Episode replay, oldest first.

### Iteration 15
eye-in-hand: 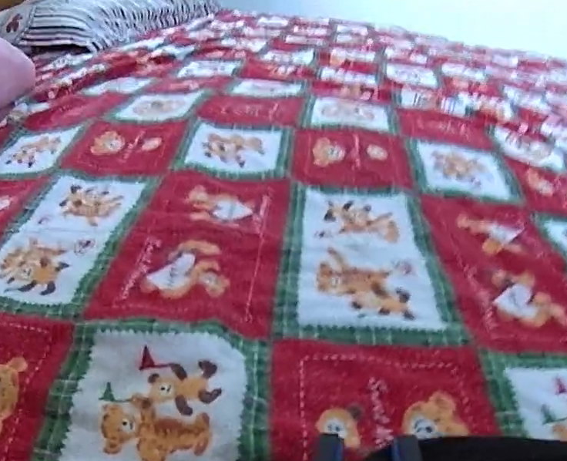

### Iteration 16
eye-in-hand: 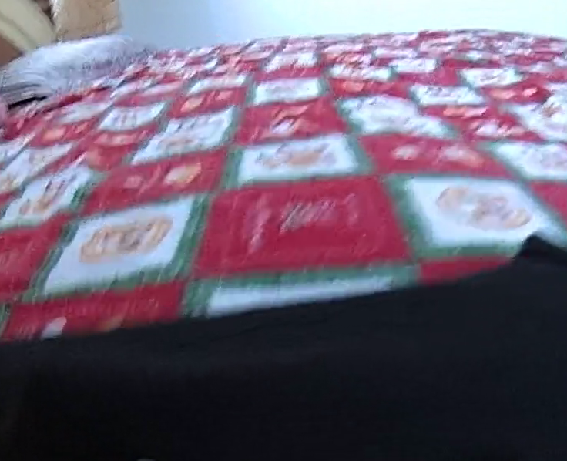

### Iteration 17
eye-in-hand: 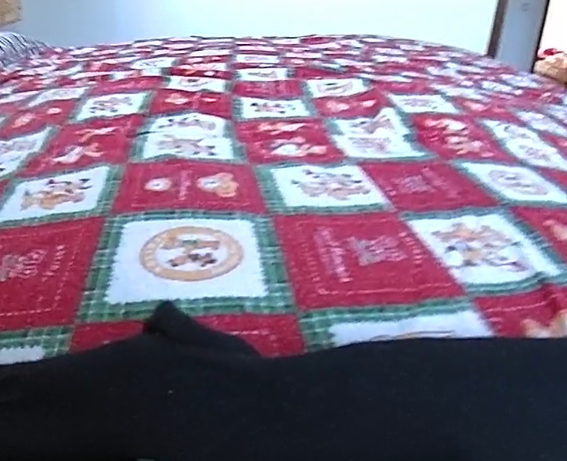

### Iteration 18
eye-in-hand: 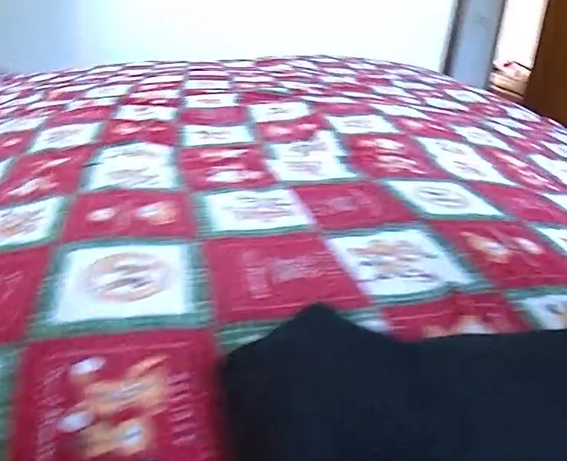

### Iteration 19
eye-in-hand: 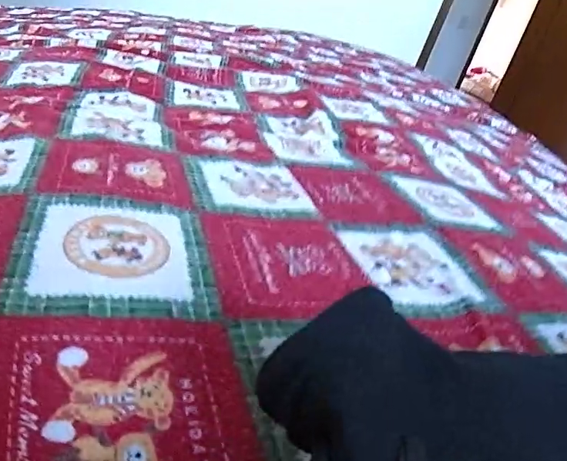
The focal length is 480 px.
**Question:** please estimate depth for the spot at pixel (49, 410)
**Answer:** 5.2 inches.

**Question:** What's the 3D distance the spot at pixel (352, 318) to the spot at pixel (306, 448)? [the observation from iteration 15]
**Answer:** 3.1 inches.

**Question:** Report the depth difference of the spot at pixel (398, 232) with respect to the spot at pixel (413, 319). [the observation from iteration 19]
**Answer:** 3.4 inches.

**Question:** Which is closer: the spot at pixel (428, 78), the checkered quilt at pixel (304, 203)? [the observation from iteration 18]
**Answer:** The checkered quilt at pixel (304, 203).

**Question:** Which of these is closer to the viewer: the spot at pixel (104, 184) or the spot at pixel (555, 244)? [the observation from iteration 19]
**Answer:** The spot at pixel (104, 184).

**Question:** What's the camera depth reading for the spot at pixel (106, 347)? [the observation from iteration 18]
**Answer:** 8.0 inches.

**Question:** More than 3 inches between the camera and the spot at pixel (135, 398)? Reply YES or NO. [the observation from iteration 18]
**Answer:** YES.

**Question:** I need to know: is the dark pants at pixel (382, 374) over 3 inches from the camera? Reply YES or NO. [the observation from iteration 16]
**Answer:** YES.

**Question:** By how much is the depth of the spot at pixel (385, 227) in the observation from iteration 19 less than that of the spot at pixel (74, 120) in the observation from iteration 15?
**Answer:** 5.1 inches.

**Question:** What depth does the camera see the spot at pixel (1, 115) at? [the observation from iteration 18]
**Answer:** 28.4 inches.

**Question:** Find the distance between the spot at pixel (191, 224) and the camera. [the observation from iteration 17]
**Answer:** 10.4 inches.

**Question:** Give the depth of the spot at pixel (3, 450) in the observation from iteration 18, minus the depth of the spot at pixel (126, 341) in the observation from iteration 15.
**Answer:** -2.1 inches.

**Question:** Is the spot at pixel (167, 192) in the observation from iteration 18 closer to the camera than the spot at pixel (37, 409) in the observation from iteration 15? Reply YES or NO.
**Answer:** NO.

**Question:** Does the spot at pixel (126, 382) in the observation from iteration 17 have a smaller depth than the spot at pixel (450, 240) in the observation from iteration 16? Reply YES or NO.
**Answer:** YES.

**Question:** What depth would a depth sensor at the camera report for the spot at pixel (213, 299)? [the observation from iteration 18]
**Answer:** 9.8 inches.

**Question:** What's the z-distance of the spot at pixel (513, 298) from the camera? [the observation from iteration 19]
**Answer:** 10.7 inches.

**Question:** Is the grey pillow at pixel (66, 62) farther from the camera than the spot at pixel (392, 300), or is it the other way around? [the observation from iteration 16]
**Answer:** The grey pillow at pixel (66, 62).

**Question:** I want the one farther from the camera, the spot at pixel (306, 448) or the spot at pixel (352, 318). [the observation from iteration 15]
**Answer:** The spot at pixel (352, 318).

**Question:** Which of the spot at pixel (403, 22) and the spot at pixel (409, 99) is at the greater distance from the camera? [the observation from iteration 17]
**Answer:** The spot at pixel (403, 22).

